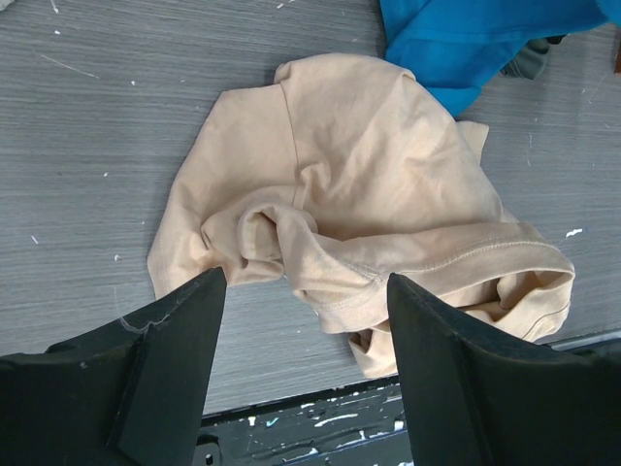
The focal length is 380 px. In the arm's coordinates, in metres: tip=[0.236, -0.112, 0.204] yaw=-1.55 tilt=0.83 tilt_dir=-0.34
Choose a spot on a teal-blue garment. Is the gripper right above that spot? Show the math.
Teal-blue garment: pixel (456, 43)
Spot straight below the gripper: (248, 243)
Error right in the image ≈ 0.193 m
Error up in the image ≈ 0.165 m
Image right, in the arm's axes = (cos(yaw), sin(yaw)) = (cos(-1.55), sin(-1.55)) = (0.021, -1.000)
Image up, in the arm's axes = (-sin(yaw), cos(yaw)) = (1.000, 0.021)
Move = error right · image right + error up · image up = 0.193 · (0.021, -1.000) + 0.165 · (1.000, 0.021) = (0.169, -0.190) m
Goal = tip + move = (0.236, -0.112) + (0.169, -0.190) = (0.405, -0.302) m
Length of the move = √(0.169² + (-0.190)²) = 0.254 m
Lined up (within 0.02 m)? 0.254 ≥ 0.02, so no
